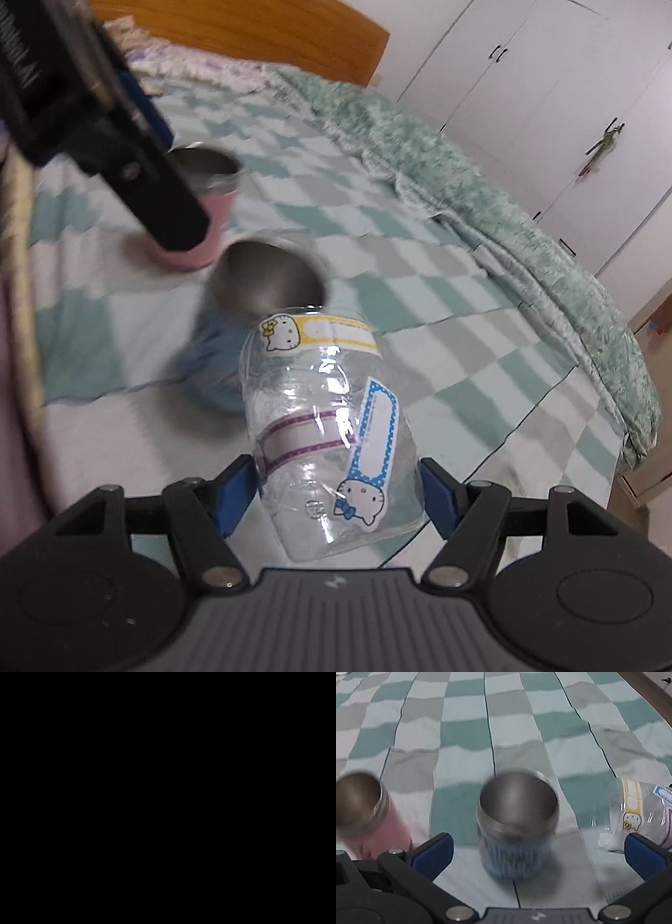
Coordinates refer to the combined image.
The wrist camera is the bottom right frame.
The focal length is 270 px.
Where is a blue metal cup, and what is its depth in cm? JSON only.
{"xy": [517, 827], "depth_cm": 22.7}
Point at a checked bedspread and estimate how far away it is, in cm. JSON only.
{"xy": [504, 715], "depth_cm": 56.0}
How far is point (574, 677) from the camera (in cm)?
71.5
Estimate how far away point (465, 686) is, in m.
0.657
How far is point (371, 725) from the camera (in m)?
0.501
